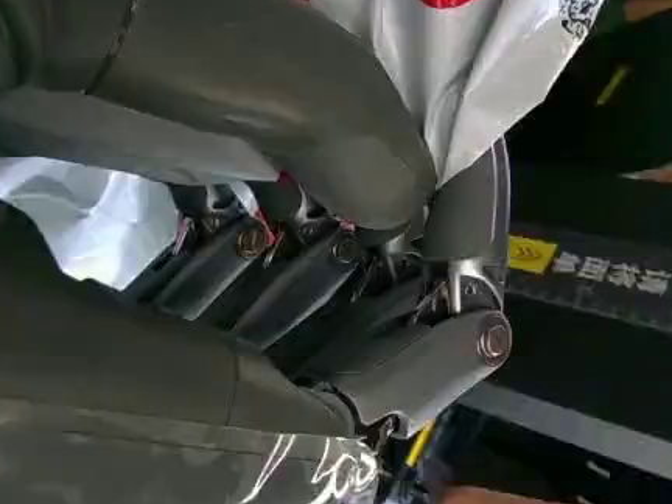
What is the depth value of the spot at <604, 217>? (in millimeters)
Approx. 349 mm
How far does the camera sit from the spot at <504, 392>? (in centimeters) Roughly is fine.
Approx. 32 cm
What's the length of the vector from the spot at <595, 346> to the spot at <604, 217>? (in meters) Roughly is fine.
Approx. 0.08 m
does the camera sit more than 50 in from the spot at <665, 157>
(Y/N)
N
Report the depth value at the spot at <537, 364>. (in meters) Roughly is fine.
Approx. 0.31 m
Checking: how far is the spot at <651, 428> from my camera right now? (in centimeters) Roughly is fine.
Approx. 26 cm
